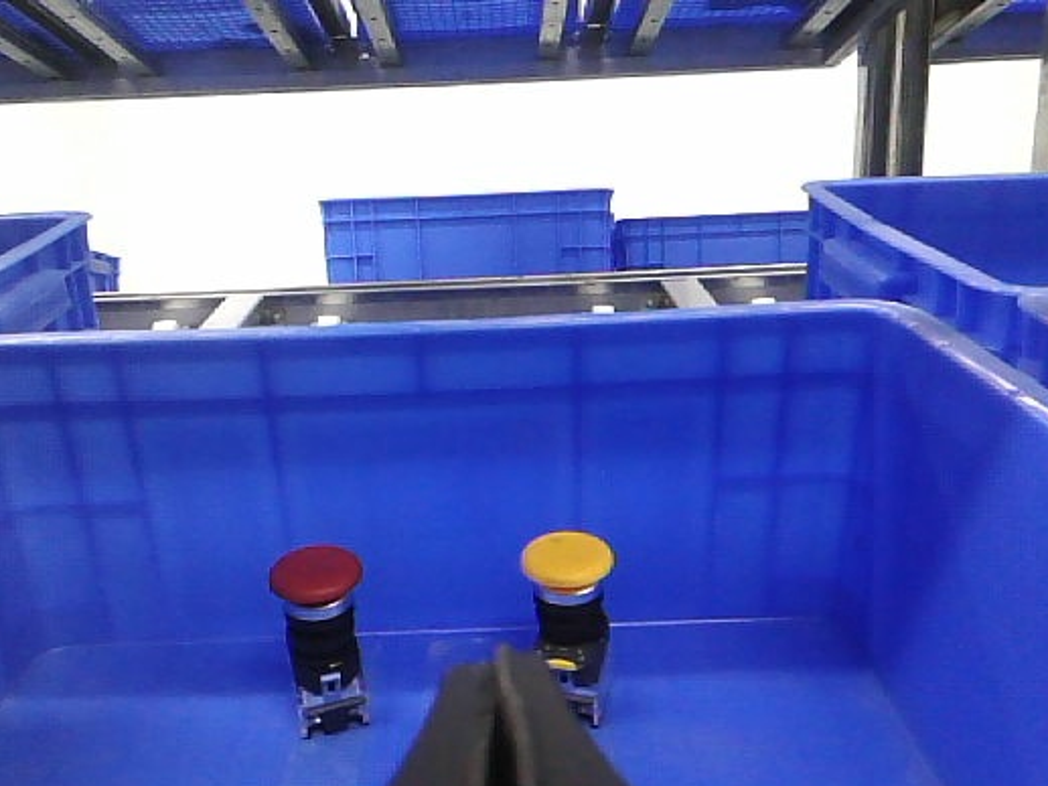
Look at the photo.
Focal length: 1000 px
the red button at (317,580) real width ... 0.038 m
required jaw opening for the yellow button at (566,562) ... 0.038 m
the red button at (317,580) range from camera ... 0.411 m
distance from camera to the yellow button at (566,562) ... 0.410 m
